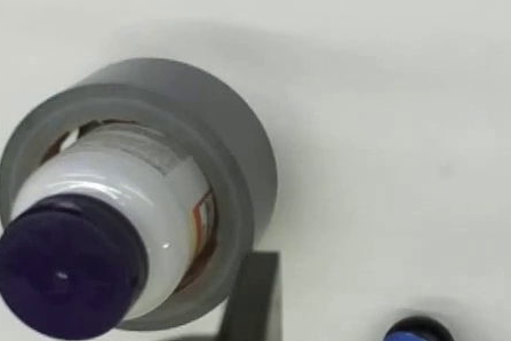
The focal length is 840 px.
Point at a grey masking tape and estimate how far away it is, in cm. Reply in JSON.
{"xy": [161, 94], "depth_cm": 30.7}
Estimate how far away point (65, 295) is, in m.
0.251
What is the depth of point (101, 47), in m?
0.354
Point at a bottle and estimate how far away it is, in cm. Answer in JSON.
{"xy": [106, 235], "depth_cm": 24.9}
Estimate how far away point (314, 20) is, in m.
0.341
